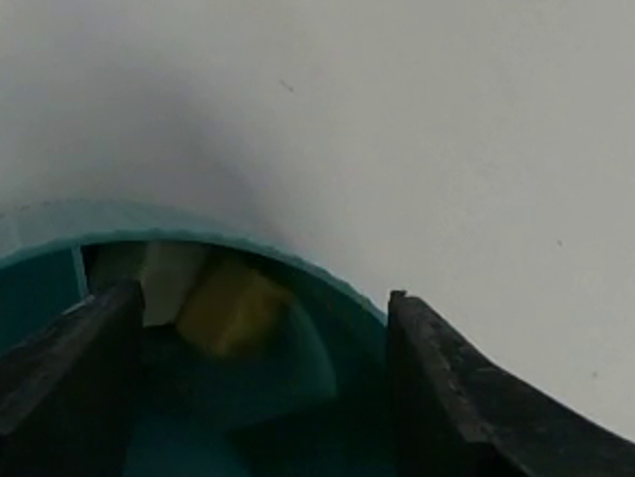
The segment joining the surface at [410, 200] and the surface at [328, 83] has a length of 5 centimetres.
The estimated depth of the surface at [180, 150] from the camera is 25 centimetres.
In camera coordinates, the surface at [410, 200] has a depth of 28 centimetres.
Of the surface at [29, 181] and the surface at [434, 339], the lower depth value goes to the surface at [434, 339].
The estimated distance from the surface at [434, 339] to the surface at [126, 289] is 6 centimetres.
